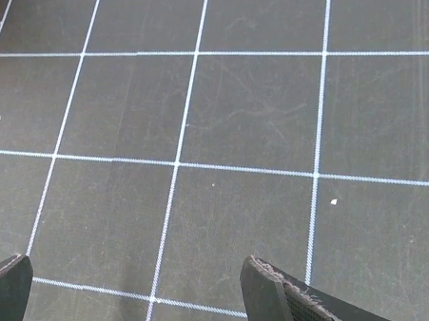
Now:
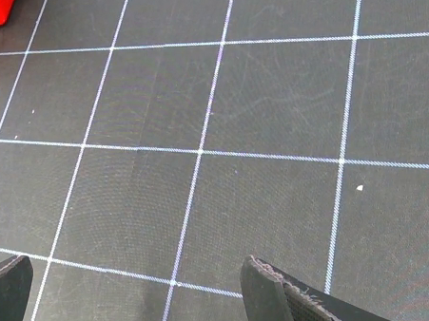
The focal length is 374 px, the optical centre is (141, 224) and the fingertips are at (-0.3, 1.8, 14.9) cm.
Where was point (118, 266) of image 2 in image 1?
[95, 283]
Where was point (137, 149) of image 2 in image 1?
[112, 160]
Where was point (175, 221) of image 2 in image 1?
[153, 236]
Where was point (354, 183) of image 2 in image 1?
[328, 197]
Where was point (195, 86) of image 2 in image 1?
[170, 97]
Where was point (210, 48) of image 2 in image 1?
[184, 58]
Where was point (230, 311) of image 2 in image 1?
out of view
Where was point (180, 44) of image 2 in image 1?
[153, 52]
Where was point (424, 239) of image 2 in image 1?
[394, 252]
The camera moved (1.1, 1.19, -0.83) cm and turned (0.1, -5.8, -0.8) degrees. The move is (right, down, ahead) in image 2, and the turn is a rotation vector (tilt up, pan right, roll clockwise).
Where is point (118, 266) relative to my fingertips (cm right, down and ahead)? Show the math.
Same point in image 1: (95, 283)
Lens distortion: small
Without the rotation = (95, 283) rotated by (-0.1, 5.8, 0.8) degrees = (132, 283)
Parallax in y = 283 - 266 = 17 px
Pixels from centre = 283 - 224 = 59 px
Depth = (focal length · move down - pixels from centre · move ahead) / parallax = (374 · 1.19 - 59 · (-0.83)) / 17 = (445.06 - (-48.97)) / 17 = 494.03 / 17 = 29.1 cm
Right of the camera = (x - centre x) · depth / focal length = (118 - 141) · 29.1 / 374 = -1.8 cm
Down from the camera = (y - centre y) · depth / focal length = (266 - 224) · 29.1 / 374 = 3.3 cm
From the fingertips = (right, down, depth) - fingertips = (-1.8, 3.3, 29.1) - (-0.3, 1.8, 14.9) = (-1.5, 1.5, 14.2) cm
Would the fingertips close on that exact spot? no
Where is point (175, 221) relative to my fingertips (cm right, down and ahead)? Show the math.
Same point in image 1: (153, 236)
Lens distortion: small
Without the rotation = (153, 236) rotated by (-0.1, 5.8, 0.8) degrees = (191, 237)
Parallax in x = 191 - 175 = 16 px
Pixels from centre = 191 - 141 = 50 px
Depth = (focal length · move right - pixels from centre · move ahead) / parallax = (374 · 1.1 - 50 · (-0.83)) / 16 = (411.4 - (-41.5)) / 16 = 452.9 / 16 = 28.3 cm
Right of the camera = (x - centre x) · depth / focal length = (175 - 141) · 28.3 / 374 = 2.6 cm
Down from the camera = (y - centre y) · depth / focal length = (221 - 224) · 28.3 / 374 = -0.2 cm
From the fingertips = (right, down, depth) - fingertips = (2.6, -0.2, 28.3) - (-0.3, 1.8, 14.9) = (2.9, -2.0, 13.4) cm
Would the fingertips close on that exact spot? no
